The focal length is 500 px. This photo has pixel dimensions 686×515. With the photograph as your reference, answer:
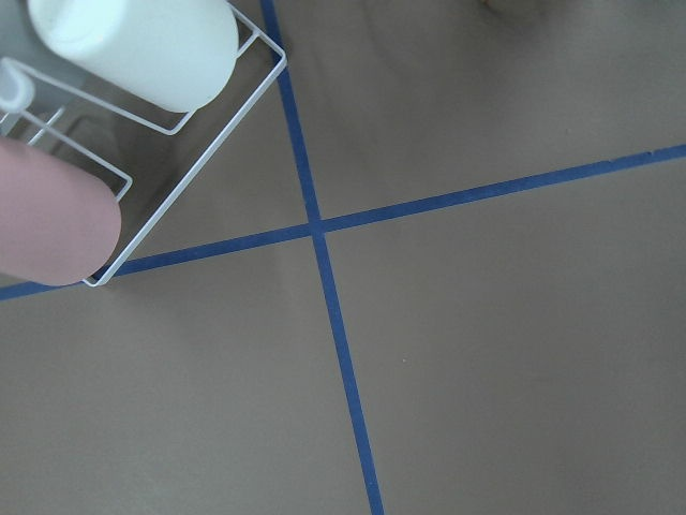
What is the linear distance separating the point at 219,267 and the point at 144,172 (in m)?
0.092

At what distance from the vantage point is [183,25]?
0.252 metres

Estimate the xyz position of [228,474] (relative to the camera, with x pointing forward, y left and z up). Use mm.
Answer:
(392, 90, -169)

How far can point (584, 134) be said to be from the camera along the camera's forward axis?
385 millimetres

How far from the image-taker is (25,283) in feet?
1.255

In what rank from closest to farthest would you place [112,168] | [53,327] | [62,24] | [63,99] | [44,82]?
[62,24], [44,82], [63,99], [112,168], [53,327]

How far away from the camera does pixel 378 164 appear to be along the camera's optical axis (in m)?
0.384

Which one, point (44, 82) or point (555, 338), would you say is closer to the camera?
point (44, 82)

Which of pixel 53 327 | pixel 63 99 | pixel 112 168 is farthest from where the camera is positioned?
pixel 53 327

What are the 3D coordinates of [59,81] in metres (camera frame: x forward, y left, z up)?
(0.274, 0.157, 0.099)

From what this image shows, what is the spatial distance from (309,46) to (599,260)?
279 mm

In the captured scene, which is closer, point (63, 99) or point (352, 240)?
point (63, 99)

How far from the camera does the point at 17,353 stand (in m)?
0.385

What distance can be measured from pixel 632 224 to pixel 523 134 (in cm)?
11.2

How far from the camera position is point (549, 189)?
1.269 feet

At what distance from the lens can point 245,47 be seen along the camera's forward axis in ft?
1.225

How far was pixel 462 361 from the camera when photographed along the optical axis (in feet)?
1.285

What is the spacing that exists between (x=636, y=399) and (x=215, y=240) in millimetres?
354

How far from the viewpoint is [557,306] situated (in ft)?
1.283

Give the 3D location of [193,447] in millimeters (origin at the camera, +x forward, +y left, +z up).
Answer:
(391, 118, -147)

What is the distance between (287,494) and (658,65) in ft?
1.449

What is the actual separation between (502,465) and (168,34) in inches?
14.88

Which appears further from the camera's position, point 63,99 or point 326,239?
point 326,239
